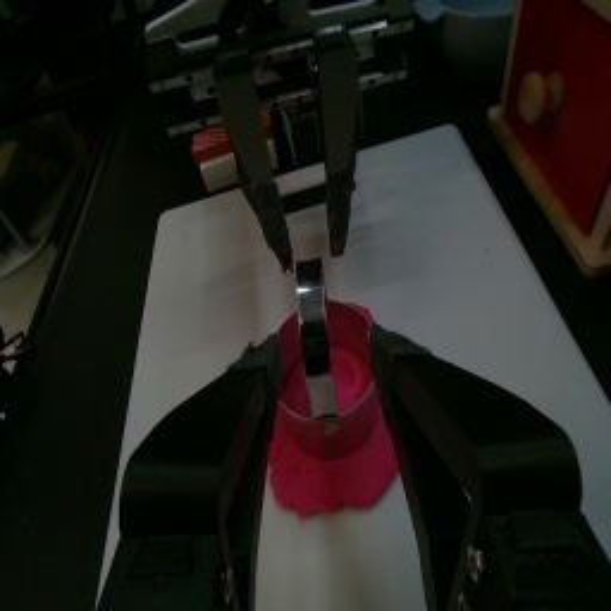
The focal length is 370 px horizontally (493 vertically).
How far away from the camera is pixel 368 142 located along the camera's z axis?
13.87 inches

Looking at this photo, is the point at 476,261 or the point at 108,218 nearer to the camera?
the point at 476,261

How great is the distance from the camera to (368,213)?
29.4 centimetres

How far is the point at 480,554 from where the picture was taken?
0.07 m

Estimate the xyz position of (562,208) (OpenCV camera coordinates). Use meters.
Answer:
(0.171, -0.048, 0.245)

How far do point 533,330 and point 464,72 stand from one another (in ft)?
0.80

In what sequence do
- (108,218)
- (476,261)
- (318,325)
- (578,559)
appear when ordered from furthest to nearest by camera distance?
(108,218) > (476,261) > (318,325) > (578,559)

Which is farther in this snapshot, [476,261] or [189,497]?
[476,261]

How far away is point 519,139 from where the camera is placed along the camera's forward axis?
0.940 ft

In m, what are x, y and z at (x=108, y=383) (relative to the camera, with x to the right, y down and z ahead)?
(-0.134, 0.040, 0.256)

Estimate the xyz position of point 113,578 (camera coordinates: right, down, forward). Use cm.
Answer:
(-3.4, 3.7, 6.6)

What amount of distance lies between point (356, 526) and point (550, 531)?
4.57 inches

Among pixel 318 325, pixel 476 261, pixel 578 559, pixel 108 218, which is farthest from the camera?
pixel 108 218

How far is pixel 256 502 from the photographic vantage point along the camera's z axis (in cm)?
10.8

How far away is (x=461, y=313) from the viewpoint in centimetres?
22.2

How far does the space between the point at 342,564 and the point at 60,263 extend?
1.097ft

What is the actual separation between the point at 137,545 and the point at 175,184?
0.35 meters

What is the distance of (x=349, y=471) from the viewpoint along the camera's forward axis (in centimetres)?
18.6

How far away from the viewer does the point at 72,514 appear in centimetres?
20.7

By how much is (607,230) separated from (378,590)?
7.70 inches

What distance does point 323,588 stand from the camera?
162 millimetres

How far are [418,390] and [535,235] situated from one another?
0.665ft

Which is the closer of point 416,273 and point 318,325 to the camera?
point 318,325
